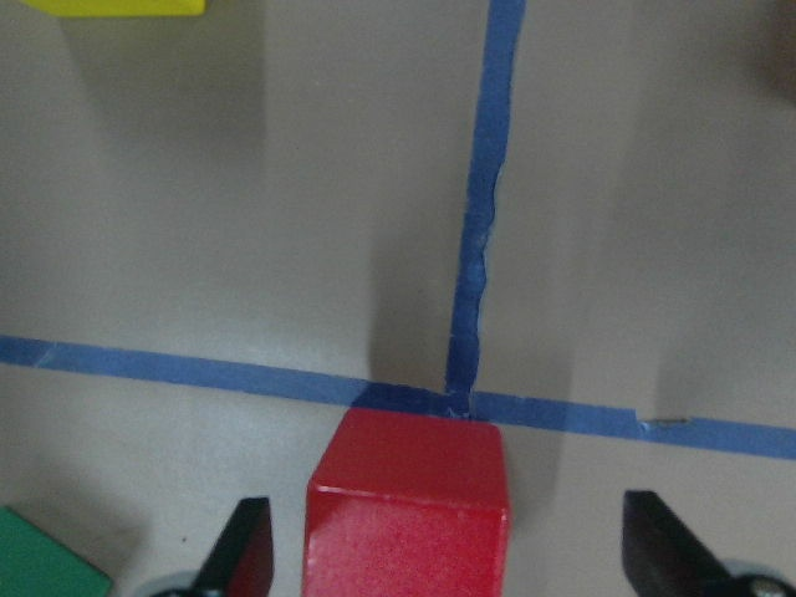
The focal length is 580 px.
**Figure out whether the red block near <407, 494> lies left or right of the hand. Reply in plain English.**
For alignment with the red block near <407, 494>, the direction of travel is left.

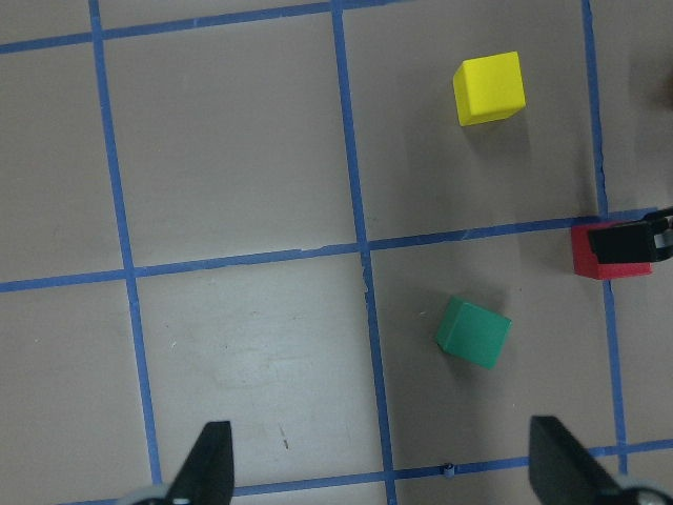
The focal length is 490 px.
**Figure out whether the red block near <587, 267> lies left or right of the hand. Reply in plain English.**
For alignment with the red block near <587, 267>, the direction of travel is right.

